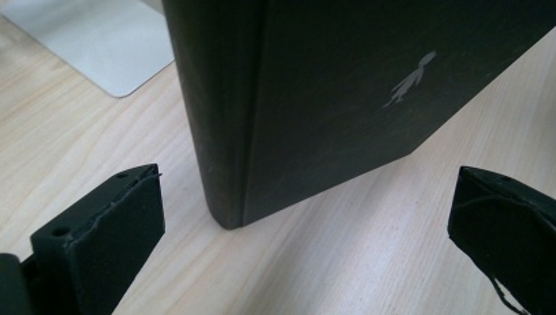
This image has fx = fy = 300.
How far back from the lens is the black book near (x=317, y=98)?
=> Roughly 0.090 m from the viewpoint.
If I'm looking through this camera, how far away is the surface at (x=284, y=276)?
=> I'd say 0.173 m.
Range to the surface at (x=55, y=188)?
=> That's 0.178 m.
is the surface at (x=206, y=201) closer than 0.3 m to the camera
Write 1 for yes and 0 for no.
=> 1
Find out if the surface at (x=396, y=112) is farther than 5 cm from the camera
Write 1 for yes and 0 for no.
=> 1
